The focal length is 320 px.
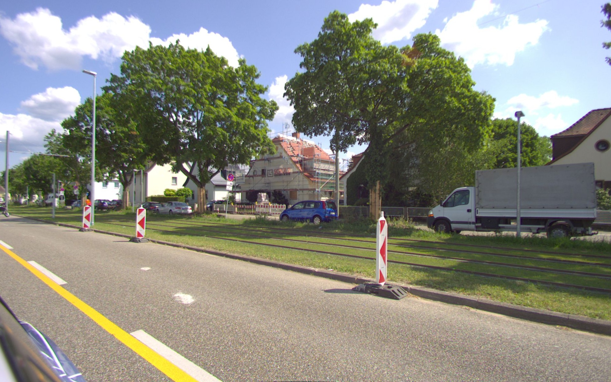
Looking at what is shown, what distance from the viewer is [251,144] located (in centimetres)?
3054

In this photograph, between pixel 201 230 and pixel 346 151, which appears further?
pixel 346 151

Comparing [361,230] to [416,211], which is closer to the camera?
[361,230]

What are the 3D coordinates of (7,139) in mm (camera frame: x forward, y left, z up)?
(40258, 37199, 6217)

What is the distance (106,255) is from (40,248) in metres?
2.86

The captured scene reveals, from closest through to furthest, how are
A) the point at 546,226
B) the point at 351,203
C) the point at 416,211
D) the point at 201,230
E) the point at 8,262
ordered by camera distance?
the point at 8,262, the point at 546,226, the point at 201,230, the point at 416,211, the point at 351,203

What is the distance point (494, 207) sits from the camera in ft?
42.0

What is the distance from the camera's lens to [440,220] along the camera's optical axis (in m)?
14.5

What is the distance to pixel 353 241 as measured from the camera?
39.1 ft

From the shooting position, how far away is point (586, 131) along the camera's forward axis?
22.8 m

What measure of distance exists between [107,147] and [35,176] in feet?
132

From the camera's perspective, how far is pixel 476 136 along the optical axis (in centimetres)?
1337

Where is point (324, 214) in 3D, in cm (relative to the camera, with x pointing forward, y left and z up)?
(1867, -139, -138)

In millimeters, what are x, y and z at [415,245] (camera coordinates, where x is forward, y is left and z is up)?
(10540, -3813, -1792)

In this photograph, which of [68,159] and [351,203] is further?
[68,159]

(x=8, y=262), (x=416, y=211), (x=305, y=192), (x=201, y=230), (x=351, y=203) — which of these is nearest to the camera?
(x=8, y=262)

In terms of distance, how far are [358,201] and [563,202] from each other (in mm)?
18699

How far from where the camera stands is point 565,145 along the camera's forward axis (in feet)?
76.8

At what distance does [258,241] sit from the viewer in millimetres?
11850

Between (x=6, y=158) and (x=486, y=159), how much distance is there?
53.0 metres

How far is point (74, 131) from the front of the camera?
35.8 metres

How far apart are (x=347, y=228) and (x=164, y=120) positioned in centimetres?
1765

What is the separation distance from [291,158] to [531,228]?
29051 mm
